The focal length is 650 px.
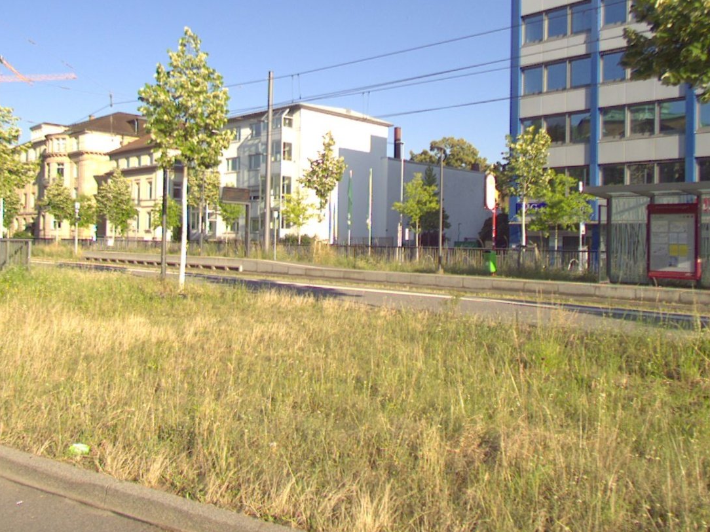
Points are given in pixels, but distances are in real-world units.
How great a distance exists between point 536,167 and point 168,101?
49.7ft

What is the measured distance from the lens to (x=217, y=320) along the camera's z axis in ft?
33.5

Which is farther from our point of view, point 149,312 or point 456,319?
point 149,312

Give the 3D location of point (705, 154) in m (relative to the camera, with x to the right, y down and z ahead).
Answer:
(18.54, -5.83, 36.44)

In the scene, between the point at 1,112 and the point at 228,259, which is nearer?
the point at 1,112

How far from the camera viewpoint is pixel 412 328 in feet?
29.5

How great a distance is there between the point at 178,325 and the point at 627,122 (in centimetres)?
3589

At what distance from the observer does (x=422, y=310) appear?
9991 mm

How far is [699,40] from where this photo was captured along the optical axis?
617 cm

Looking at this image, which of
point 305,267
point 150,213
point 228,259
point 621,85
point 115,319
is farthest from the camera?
point 150,213

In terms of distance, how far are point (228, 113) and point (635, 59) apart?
28.2 ft

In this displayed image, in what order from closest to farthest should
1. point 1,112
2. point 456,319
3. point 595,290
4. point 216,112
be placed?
point 456,319 → point 216,112 → point 595,290 → point 1,112

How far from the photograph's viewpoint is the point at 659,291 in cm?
1731

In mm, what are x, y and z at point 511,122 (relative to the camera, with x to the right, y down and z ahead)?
(10157, -9244, 43711)

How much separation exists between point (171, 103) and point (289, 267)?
1480 cm

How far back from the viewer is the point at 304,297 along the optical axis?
12602 mm

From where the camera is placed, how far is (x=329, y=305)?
34.7 feet

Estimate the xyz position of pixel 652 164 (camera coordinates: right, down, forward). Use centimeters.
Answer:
(1661, -564, 3835)

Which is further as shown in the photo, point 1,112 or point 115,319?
point 1,112

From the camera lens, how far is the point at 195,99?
40.9 feet

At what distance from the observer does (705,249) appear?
747 inches

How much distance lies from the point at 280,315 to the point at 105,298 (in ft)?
12.7

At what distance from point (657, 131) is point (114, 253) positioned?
32.6 metres
